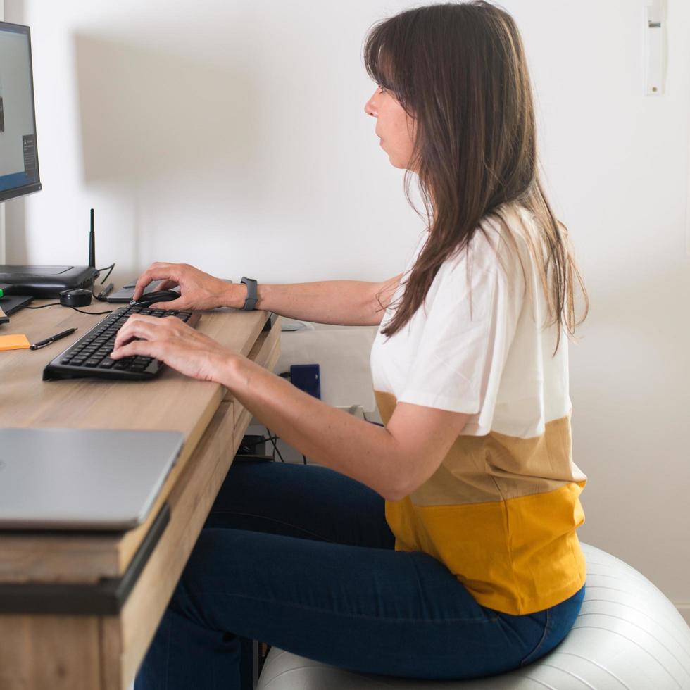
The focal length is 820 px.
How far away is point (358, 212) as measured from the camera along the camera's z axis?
185 cm

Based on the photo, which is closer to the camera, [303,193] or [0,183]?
[0,183]

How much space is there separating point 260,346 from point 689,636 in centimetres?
85

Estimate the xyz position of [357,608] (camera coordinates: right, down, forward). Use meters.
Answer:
(0.01, 0.32, 1.00)

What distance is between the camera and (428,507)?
42.1 inches

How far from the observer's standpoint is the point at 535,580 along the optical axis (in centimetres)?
104

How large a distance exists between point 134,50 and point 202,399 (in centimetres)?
111

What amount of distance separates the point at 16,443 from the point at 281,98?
1.19m

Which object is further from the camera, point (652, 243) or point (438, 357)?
point (652, 243)

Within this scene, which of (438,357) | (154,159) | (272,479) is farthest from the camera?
(154,159)

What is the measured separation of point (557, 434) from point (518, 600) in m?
0.22

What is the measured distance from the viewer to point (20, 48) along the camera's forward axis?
1605 millimetres

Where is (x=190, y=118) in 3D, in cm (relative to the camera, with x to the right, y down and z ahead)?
(-34, -50, 181)

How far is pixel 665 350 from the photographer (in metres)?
1.92

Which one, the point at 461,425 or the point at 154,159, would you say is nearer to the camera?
the point at 461,425

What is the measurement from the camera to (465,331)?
0.94m

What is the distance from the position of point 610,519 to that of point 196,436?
4.58 feet

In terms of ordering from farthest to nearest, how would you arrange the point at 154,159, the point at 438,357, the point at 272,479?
the point at 154,159 → the point at 272,479 → the point at 438,357

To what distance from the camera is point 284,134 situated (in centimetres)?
182

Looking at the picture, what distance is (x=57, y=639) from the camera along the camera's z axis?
64cm

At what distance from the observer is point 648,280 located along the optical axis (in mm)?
1878

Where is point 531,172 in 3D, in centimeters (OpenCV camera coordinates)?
(25, -23, 108)

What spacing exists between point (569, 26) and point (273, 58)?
0.64 m
